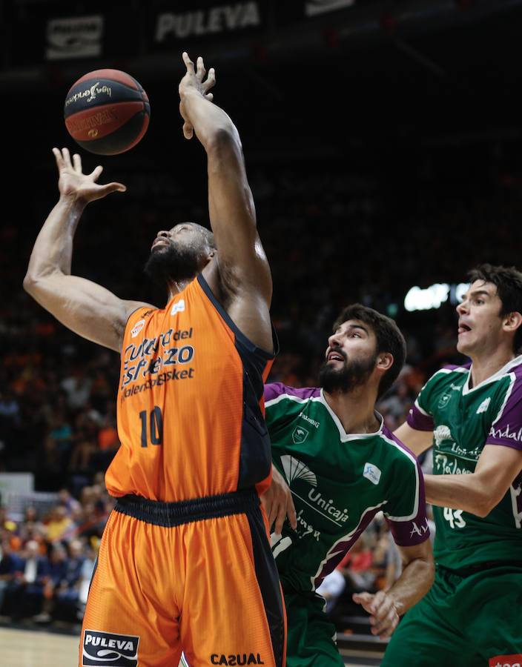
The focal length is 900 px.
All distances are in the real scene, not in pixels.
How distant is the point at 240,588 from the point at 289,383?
12.2 meters

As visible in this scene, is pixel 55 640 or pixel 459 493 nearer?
pixel 459 493

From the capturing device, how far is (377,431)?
12.6 ft

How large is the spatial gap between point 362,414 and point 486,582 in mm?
900

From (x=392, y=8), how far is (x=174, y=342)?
13.8 m

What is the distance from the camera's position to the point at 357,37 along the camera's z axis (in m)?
16.3

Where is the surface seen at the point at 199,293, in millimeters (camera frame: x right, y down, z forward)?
(-213, -138, 3127)

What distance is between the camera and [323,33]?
1634 cm

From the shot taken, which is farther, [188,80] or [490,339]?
[490,339]

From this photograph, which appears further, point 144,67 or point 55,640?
point 144,67

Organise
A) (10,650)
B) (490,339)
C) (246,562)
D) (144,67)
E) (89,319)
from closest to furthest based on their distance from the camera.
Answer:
(246,562)
(89,319)
(490,339)
(10,650)
(144,67)

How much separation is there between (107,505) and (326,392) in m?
8.75

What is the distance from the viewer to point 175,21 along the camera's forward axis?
691 inches

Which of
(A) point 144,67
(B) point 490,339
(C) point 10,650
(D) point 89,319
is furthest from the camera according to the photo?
(A) point 144,67

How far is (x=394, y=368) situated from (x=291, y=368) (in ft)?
39.2

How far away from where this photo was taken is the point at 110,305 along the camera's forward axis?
3.46m

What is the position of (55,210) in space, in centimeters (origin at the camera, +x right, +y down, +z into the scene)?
(-87, -52, 378)

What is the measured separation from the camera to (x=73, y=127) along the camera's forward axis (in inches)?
161

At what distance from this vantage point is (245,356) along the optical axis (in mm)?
3014

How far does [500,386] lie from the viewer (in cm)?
404

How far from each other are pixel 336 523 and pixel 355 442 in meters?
0.35

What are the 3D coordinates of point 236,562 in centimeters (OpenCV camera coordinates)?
(-8, 74, 288)

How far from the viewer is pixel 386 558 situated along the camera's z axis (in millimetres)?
9367
